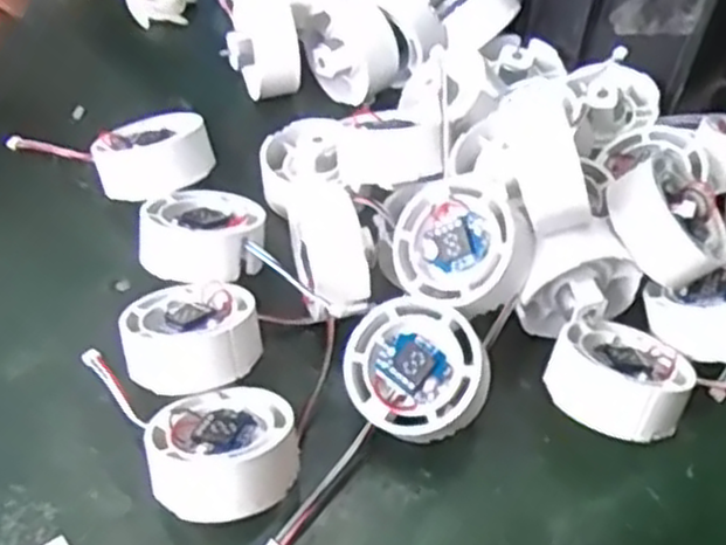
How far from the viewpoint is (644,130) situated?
436 mm

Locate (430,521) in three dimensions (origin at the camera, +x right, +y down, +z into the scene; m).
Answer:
(0.026, 0.095, 0.340)

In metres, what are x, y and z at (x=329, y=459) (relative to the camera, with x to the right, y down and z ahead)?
(-0.014, 0.074, 0.354)

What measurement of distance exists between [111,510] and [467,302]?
16.0 cm

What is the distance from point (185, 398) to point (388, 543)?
3.77 inches

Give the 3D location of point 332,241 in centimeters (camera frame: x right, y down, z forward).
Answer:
(-1.4, -1.5, 42.4)

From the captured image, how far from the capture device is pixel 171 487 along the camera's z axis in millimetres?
314

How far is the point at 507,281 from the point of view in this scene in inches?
14.41

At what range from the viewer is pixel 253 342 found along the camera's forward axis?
366 millimetres

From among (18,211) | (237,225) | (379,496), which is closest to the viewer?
(379,496)

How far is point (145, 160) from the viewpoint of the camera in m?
0.41

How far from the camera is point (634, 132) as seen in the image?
1.425 feet

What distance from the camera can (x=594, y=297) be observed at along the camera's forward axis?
1.229 feet

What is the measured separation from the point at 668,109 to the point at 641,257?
122 millimetres

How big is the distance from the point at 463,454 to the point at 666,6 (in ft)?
0.80

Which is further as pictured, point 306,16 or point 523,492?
point 306,16

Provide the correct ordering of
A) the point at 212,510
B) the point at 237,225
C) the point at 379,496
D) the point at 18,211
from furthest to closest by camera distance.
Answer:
the point at 18,211 > the point at 237,225 > the point at 379,496 > the point at 212,510

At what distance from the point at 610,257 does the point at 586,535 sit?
111mm

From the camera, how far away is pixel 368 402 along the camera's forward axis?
0.35m

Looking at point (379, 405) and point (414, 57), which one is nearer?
point (379, 405)

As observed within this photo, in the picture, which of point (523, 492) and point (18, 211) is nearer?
point (523, 492)

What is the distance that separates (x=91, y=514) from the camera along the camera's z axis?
341 millimetres

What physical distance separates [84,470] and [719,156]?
1.039 ft
